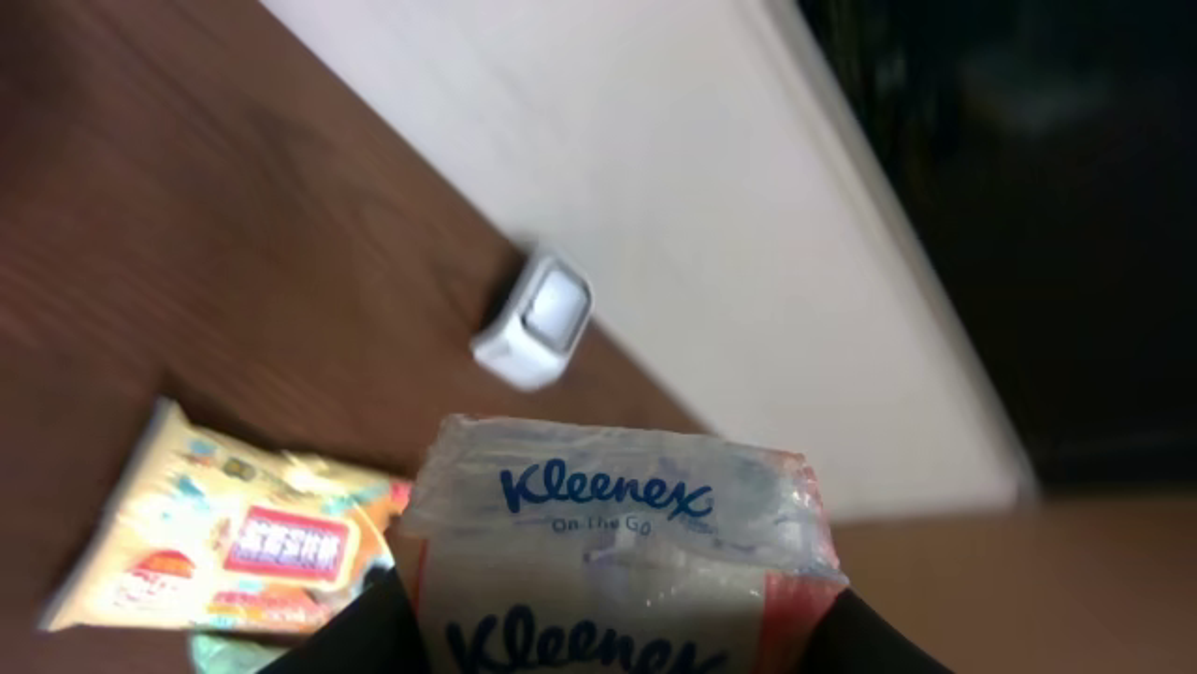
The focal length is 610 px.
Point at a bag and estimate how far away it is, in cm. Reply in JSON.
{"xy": [618, 549], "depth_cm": 6.5}
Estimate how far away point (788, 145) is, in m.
0.549
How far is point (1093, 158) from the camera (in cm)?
54.2
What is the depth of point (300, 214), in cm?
52.2
